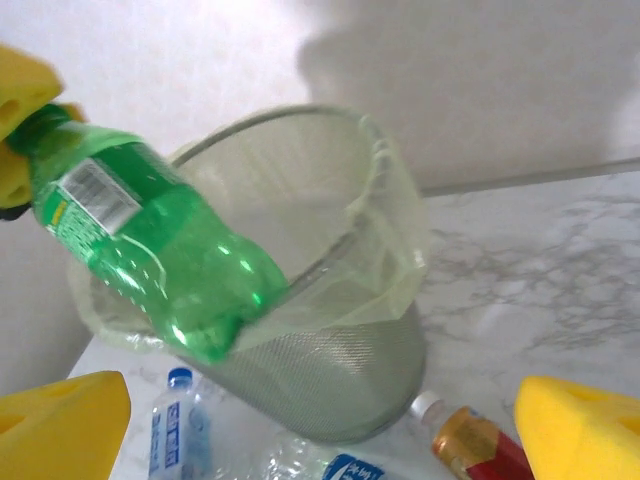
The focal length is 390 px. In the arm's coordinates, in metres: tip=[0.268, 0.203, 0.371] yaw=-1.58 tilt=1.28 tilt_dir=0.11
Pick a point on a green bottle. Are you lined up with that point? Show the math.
Green bottle: pixel (134, 222)
Where the gripper would land if lowered vertically: below the picture
Gap right in the picture ≈ -0.076 m
Gap up in the picture ≈ 0.078 m
Picture right, in the arm's axes = (cos(yaw), sin(yaw)) = (cos(-1.58), sin(-1.58)) = (-0.009, -1.000)
Picture up, in the arm's axes = (-sin(yaw), cos(yaw)) = (1.000, -0.009)
Move = gap right · picture right + gap up · picture up = -0.076 · (-0.009, -1.000) + 0.078 · (1.000, -0.009) = (0.079, 0.075) m
Goal = tip + move = (0.268, 0.203) + (0.079, 0.075) = (0.347, 0.278) m
Length of the move = √(0.079² + 0.075²) = 0.109 m
Lined up (within 0.02 m)? 0.109 ≥ 0.02, so no
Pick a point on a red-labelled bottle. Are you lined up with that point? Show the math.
Red-labelled bottle: pixel (470, 444)
Where the gripper would land if lowered vertically: below the picture
Gap right in the picture ≈ 0.019 m
Gap up in the picture ≈ 0.087 m
Picture right, in the arm's axes = (cos(yaw), sin(yaw)) = (cos(-1.58), sin(-1.58)) = (-0.009, -1.000)
Picture up, in the arm's axes = (-sin(yaw), cos(yaw)) = (1.000, -0.009)
Move = gap right · picture right + gap up · picture up = 0.019 · (-0.009, -1.000) + 0.087 · (1.000, -0.009) = (0.087, -0.020) m
Goal = tip + move = (0.268, 0.203) + (0.087, -0.020) = (0.355, 0.183) m
Length of the move = √(0.087² + (-0.020)²) = 0.089 m
Lined up (within 0.02 m)? 0.089 ≥ 0.02, so no
